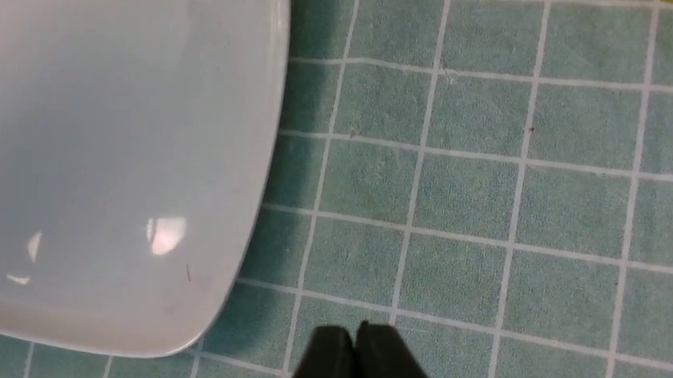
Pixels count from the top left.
the spot at pixel x=626, y=302 camera distance: 31.3 centimeters
est. distance the spot at pixel x=342, y=217 to the spot at pixel x=626, y=302: 13.3 centimeters
the spot at pixel x=517, y=231-the spot at pixel x=10, y=29 closer to camera: the spot at pixel x=517, y=231
range to the spot at pixel x=207, y=188: 37.5 centimeters
3D distance between the spot at pixel x=252, y=26 and the spot at pixel x=494, y=64: 12.7 centimeters
line length the spot at pixel x=517, y=231 to the spot at pixel x=207, y=188: 15.7 centimeters
distance camera to the spot at pixel x=494, y=64: 34.8 centimeters
